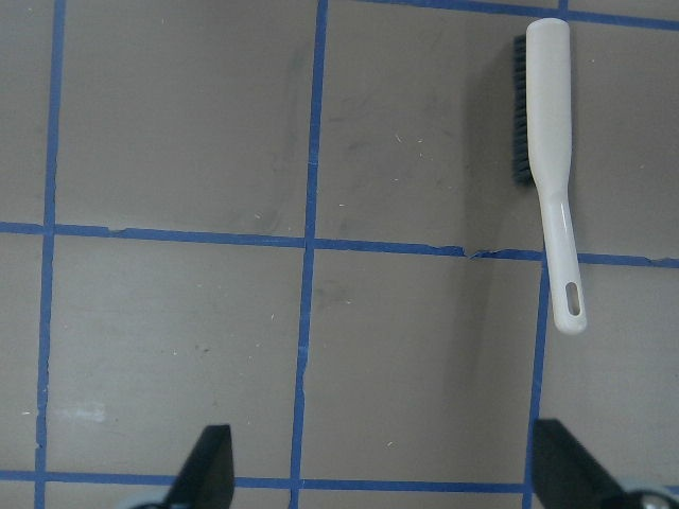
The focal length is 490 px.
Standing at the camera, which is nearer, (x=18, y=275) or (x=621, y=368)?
(x=18, y=275)

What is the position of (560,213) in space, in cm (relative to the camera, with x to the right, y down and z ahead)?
(19.1, -3.7, 42.6)

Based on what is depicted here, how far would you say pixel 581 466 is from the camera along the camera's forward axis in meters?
0.117

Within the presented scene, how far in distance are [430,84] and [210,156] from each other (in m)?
0.221

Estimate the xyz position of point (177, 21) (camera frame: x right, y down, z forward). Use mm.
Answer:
(-151, -218, 456)

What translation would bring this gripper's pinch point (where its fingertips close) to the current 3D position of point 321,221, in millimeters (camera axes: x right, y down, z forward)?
(-30, -92, 316)

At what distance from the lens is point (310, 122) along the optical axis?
1.541 ft

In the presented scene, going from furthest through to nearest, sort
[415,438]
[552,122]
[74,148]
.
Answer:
[415,438], [74,148], [552,122]

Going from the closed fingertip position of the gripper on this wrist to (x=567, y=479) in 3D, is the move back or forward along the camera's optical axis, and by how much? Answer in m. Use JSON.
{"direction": "back", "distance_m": 0.038}

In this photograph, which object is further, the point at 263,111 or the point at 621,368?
the point at 621,368

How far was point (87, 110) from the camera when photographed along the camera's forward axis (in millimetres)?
456

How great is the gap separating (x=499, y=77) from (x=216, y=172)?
0.287 metres

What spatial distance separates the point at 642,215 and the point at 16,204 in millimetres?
608

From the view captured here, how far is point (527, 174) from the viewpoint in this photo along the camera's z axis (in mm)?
474

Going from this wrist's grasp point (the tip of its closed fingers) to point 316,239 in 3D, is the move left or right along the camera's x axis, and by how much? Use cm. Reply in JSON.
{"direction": "left", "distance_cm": 3.5}

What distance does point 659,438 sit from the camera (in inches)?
20.11

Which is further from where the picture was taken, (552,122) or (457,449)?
(457,449)

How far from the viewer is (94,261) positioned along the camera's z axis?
1.526 ft

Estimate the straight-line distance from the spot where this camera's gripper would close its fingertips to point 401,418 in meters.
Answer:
0.351

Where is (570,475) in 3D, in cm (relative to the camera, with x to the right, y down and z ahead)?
(5.6, 5.4, 12.1)

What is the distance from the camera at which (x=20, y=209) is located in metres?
0.458

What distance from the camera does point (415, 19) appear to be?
469 millimetres

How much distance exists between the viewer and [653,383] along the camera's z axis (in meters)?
0.507

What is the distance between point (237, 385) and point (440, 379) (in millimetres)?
201

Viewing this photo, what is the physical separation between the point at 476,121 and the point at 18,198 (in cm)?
44.0

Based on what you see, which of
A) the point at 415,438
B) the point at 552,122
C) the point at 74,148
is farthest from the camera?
the point at 415,438

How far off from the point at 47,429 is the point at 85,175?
9.73 inches
